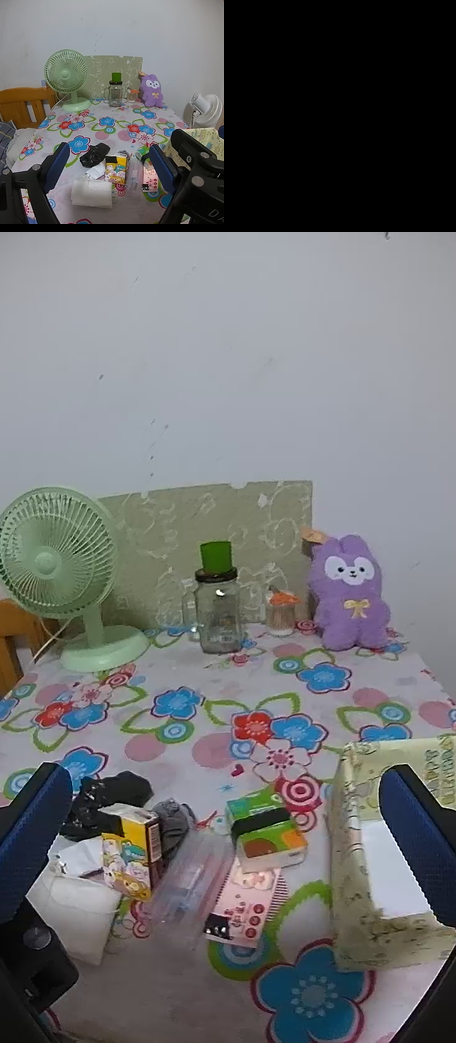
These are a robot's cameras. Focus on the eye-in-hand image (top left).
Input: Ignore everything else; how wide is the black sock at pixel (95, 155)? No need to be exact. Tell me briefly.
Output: 50 mm, roughly.
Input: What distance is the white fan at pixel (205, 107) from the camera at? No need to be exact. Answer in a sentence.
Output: I'd say 625 mm.
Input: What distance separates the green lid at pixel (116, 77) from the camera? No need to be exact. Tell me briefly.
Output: Roughly 589 mm from the viewpoint.
